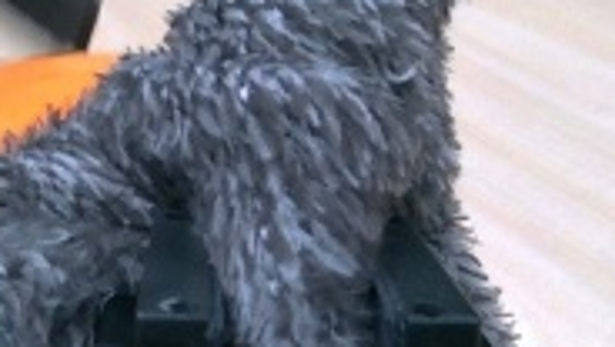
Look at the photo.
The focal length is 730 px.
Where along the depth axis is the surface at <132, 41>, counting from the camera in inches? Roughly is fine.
about 14 inches
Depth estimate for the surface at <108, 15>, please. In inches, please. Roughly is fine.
about 14 inches
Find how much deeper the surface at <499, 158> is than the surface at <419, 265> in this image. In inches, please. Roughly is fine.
about 8 inches
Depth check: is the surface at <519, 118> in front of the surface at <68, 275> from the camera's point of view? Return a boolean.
false
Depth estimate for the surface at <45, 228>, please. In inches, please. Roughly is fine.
about 3 inches
